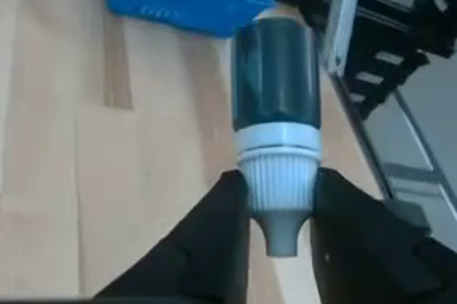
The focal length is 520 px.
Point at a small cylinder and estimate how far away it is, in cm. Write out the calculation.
Pixel: (277, 105)
Endpoints: (234, 132), (320, 132)
Size in pixels = 320 − 234 = 86 px
True size ≈ 1.8 cm
Distance = focal length × true size ÷ size in pixels = 520 × 1.8 ÷ 86 = 10.9 cm
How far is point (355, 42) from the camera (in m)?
0.692
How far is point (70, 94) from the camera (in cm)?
36.4
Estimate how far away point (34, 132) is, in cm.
32.9
